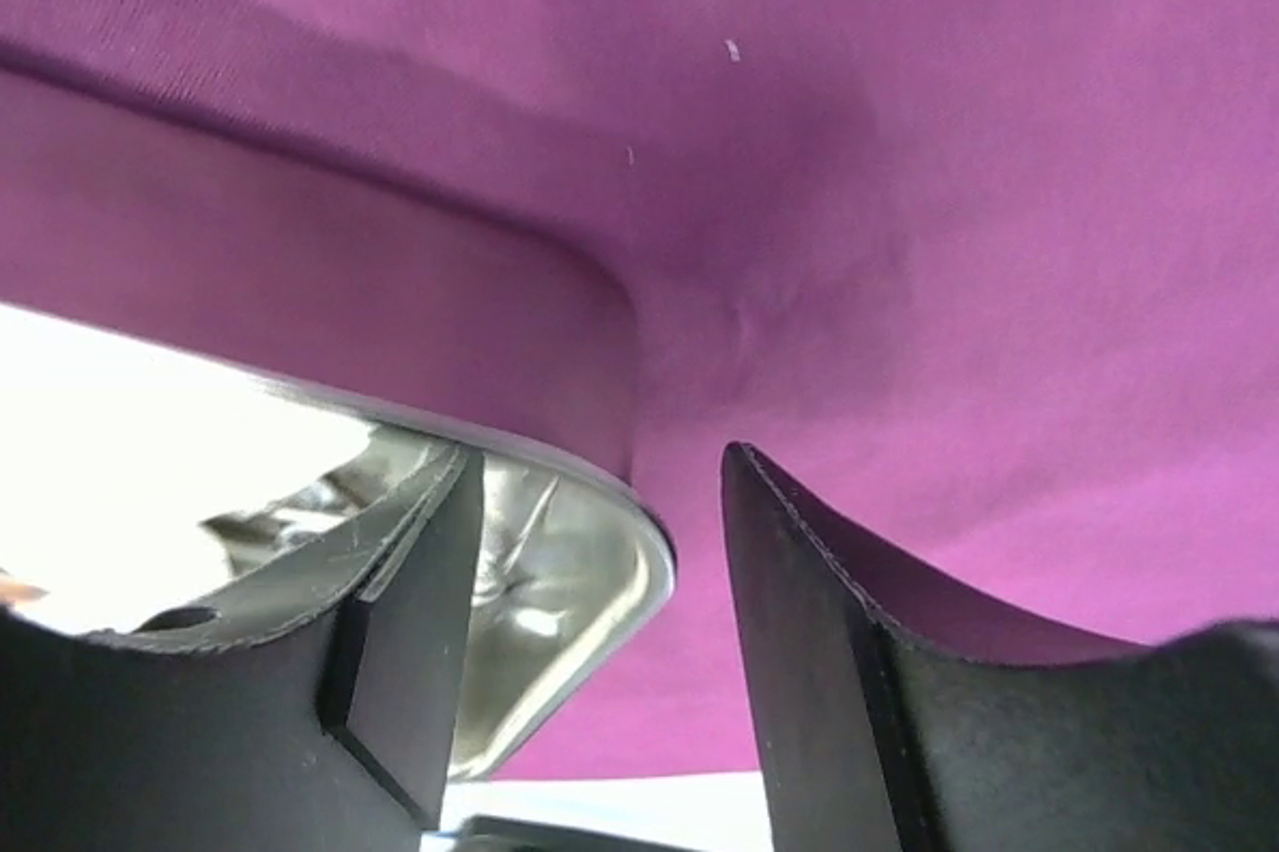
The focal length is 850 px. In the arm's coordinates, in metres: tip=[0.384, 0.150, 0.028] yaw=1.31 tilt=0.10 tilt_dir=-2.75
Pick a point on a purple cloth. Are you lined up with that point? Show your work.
Purple cloth: at (903, 108)
Spot straight below the gripper: (607, 379)
Error right in the picture ≈ 0.041 m
Error up in the picture ≈ 0.062 m
Picture right, in the arm's axes = (cos(yaw), sin(yaw)) = (cos(1.31), sin(1.31)) = (0.258, 0.966)
Picture up, in the arm's axes = (-sin(yaw), cos(yaw)) = (-0.966, 0.258)
Move = error right * picture right + error up * picture up = 0.041 * (0.258, 0.966) + 0.062 * (-0.966, 0.258) = (-0.049, 0.056) m
Goal = tip + move = (0.384, 0.150) + (-0.049, 0.056) = (0.335, 0.206) m
Length of the move = sqrt((-0.049)^2 + 0.056^2) = 0.074 m
Lined up (within 0.02 m)? 0.074 >= 0.02, so no
